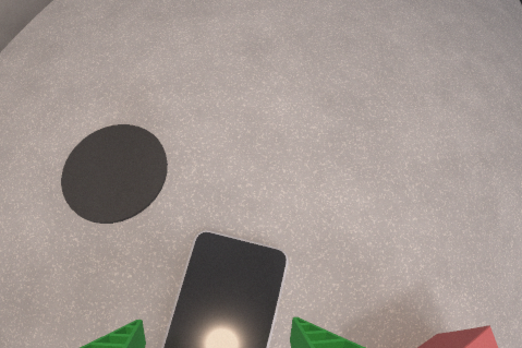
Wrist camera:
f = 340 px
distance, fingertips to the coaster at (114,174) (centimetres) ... 18.3
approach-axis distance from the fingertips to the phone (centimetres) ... 6.5
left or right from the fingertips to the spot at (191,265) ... left
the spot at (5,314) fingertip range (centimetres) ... 20.5
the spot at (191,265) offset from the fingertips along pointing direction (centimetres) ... 8.9
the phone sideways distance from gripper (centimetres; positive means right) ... 0.4
